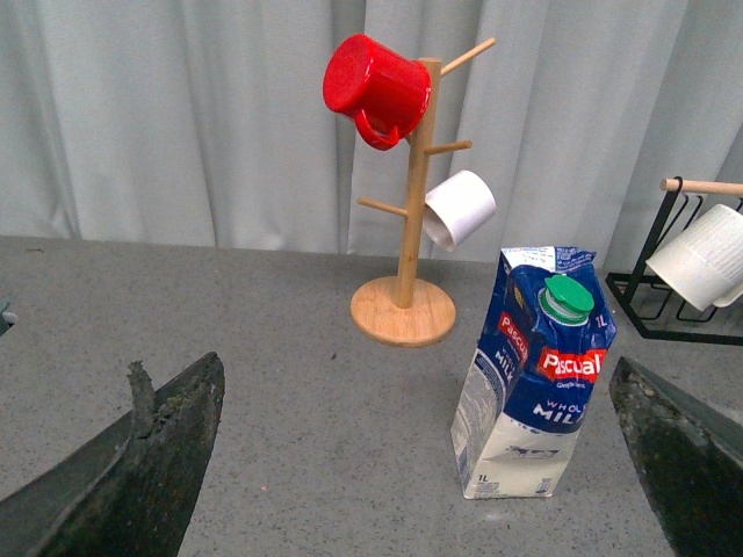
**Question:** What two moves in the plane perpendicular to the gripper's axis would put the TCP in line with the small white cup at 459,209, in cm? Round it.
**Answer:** 9 cm to the right / 11 cm down

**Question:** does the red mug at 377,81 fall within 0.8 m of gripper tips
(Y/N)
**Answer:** Y

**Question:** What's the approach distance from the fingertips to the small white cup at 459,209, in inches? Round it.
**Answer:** ~15 in

